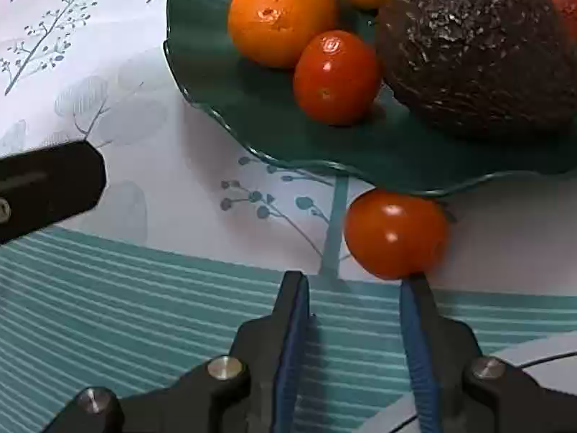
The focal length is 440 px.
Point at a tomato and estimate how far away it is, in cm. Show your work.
Position in the image: (397, 234)
Endpoints: (344, 226), (445, 247)
Size in pixels = sqrt((445 - 344)^2 + (247 - 226)^2) = 103 px
True size ≈ 2.9 cm
Distance from the camera = focal length * true size / size in pixels = 440 * 2.9 / 103 = 12.4 cm
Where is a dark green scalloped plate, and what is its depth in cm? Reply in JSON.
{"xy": [397, 153], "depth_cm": 14.0}
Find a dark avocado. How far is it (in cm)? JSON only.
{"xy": [477, 52], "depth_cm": 11.7}
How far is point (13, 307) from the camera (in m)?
0.132
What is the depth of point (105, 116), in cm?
18.4
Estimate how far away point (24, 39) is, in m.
0.242
